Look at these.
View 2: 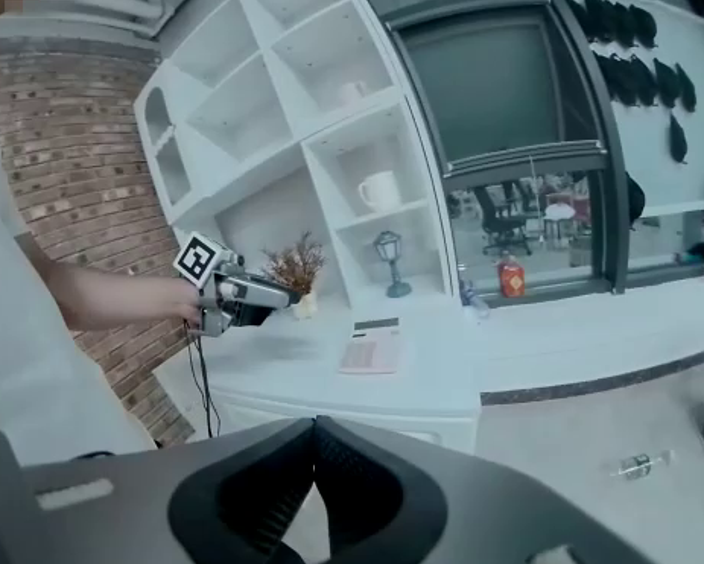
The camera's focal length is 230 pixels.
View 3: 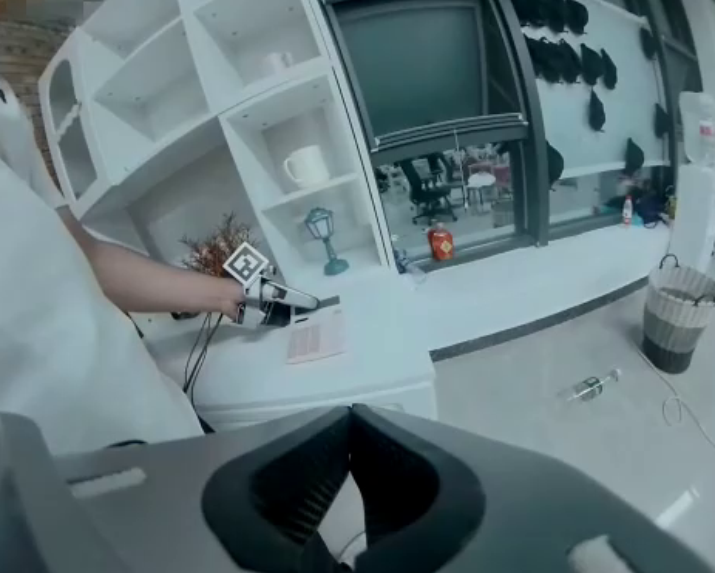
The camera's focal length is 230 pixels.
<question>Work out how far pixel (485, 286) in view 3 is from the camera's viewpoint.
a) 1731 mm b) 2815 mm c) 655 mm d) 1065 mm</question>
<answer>d</answer>
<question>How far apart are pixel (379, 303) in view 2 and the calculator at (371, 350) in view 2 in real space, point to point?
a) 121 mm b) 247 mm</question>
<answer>b</answer>
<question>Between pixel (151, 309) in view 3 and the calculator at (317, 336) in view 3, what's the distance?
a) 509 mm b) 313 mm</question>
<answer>b</answer>
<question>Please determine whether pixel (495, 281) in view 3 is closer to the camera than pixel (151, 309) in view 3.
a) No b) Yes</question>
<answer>a</answer>
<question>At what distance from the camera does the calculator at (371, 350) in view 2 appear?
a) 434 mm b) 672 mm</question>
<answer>a</answer>
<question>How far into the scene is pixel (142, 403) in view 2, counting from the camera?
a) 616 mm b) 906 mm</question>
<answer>a</answer>
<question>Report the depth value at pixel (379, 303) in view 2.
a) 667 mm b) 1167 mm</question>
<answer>a</answer>
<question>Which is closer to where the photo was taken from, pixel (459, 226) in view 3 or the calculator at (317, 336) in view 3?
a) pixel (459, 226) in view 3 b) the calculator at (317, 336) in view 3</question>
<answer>b</answer>
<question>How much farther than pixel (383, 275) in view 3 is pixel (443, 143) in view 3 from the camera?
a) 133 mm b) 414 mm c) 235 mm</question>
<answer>b</answer>
